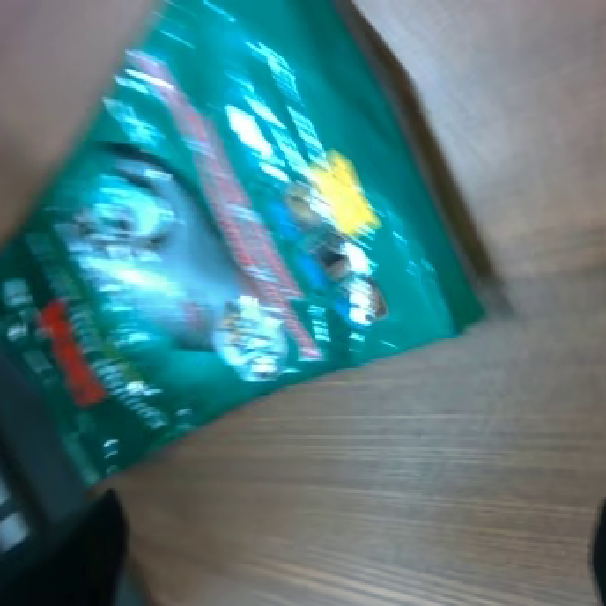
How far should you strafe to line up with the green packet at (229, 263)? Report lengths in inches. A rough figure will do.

2 inches left

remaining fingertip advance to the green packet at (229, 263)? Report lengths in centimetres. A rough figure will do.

11 centimetres

